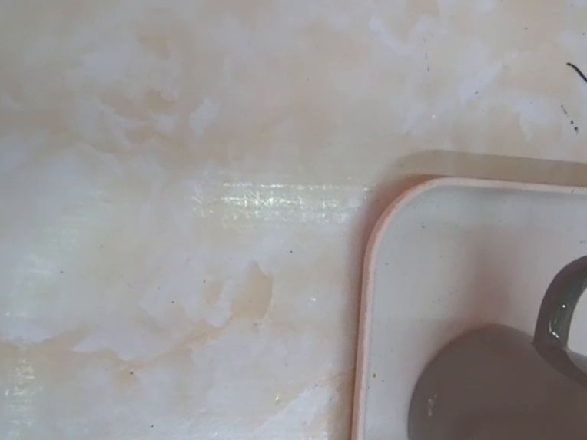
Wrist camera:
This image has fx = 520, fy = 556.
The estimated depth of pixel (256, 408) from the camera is 20.0 cm.
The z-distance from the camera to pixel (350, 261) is 20.6 cm.
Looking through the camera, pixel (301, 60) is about 19.5 cm away.
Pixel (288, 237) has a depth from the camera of 19.9 cm.
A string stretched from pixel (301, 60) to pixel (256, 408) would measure 12.6 cm.
